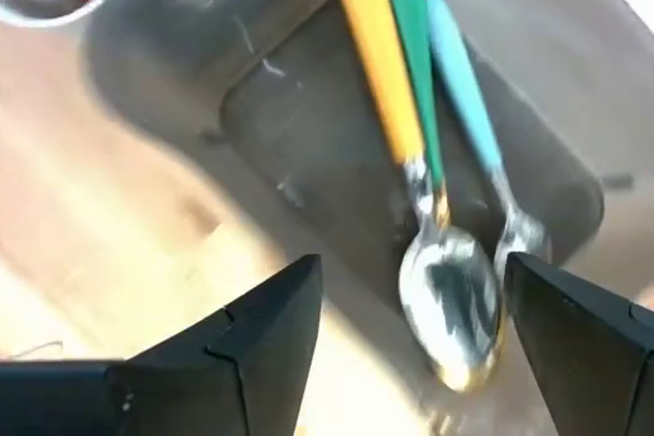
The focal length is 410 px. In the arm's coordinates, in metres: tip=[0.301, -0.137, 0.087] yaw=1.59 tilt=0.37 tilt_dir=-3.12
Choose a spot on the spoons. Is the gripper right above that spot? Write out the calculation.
Spoons: at (443, 278)
Going straight down, the gripper lands at: (408, 250)
Gap right in the image ≈ 0.015 m
Gap up in the image ≈ -0.013 m
Image right, in the arm's axes = (cos(yaw), sin(yaw)) = (cos(1.59), sin(1.59)) = (-0.019, 1.000)
Image up, in the arm's axes = (-sin(yaw), cos(yaw)) = (-1.000, -0.019)
Move = gap right * image right + gap up * image up = 0.015 * (-0.019, 1.000) + (-0.013) * (-1.000, -0.019) = (0.013, 0.015) m
Goal = tip + move = (0.301, -0.137) + (0.013, 0.015) = (0.314, -0.122) m
Length of the move = sqrt(0.013^2 + 0.015^2) = 0.01985 m
Lined up (within 0.02 m)? 0.01985 < 0.02, so yes
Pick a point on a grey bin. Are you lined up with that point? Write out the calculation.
Grey bin: at (614, 133)
Going straight down, the gripper lands at: (408, 250)
Gap right in the image ≈ 0.105 m
Gap up in the image ≈ 0.056 m
Image right, in the arm's axes = (cos(yaw), sin(yaw)) = (cos(1.59), sin(1.59)) = (-0.019, 1.000)
Image up, in the arm's axes = (-sin(yaw), cos(yaw)) = (-1.000, -0.019)
Move = gap right * image right + gap up * image up = 0.105 * (-0.019, 1.000) + 0.056 * (-1.000, -0.019) = (-0.058, 0.104) m
Goal = tip + move = (0.301, -0.137) + (-0.058, 0.104) = (0.243, -0.033) m
Length of the move = sqrt((-0.058)^2 + 0.104^2) = 0.119 m
Lined up (within 0.02 m)? 0.119 >= 0.02, so no
